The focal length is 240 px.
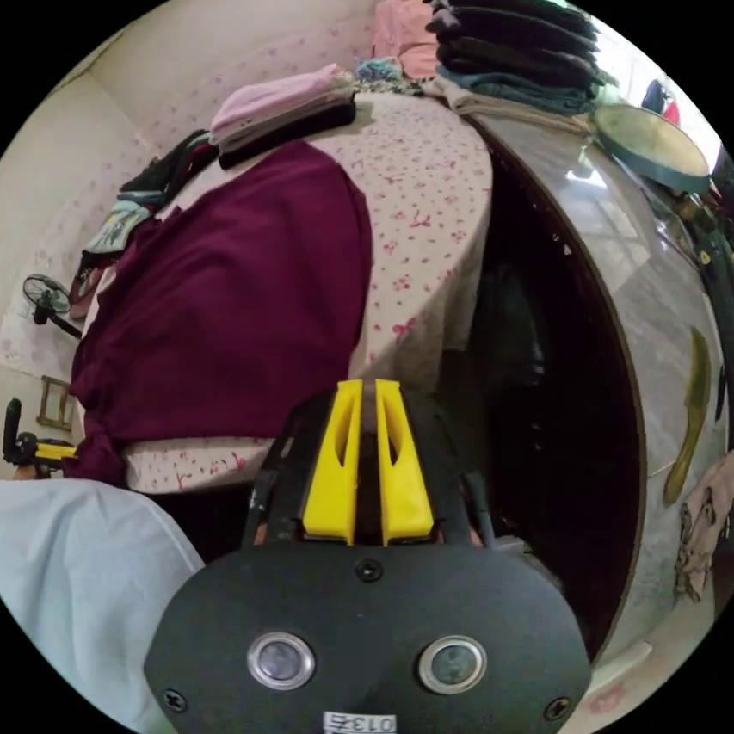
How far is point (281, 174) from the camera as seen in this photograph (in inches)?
13.90

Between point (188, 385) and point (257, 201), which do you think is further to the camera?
point (257, 201)

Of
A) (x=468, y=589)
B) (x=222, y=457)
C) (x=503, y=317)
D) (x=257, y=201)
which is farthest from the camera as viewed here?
(x=503, y=317)

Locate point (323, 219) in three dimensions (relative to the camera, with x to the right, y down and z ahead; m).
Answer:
(-0.054, -0.189, 0.277)

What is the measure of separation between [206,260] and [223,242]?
0.038 metres

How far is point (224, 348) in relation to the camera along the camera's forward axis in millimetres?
249

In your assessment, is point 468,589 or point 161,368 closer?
point 468,589

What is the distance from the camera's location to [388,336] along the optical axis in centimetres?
21.8

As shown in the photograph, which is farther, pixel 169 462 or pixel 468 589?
pixel 169 462

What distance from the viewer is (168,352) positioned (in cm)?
27.5

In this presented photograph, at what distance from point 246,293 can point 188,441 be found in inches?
7.50

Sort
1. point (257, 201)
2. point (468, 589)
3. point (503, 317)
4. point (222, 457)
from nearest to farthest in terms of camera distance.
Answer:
point (468, 589), point (222, 457), point (257, 201), point (503, 317)

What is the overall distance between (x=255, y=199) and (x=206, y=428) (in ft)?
1.245

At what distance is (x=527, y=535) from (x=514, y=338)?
1.878 ft

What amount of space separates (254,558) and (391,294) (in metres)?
0.227

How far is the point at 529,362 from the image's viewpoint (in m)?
0.575

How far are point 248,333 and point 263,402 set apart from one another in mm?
82

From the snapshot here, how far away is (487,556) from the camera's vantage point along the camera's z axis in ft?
0.139

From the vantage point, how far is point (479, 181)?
0.858ft

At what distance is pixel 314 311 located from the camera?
0.770 ft

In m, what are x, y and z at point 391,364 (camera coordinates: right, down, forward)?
(0.024, -0.003, 0.237)

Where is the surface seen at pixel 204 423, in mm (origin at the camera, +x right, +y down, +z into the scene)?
(-182, 60, 229)

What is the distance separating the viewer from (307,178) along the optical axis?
32.5cm
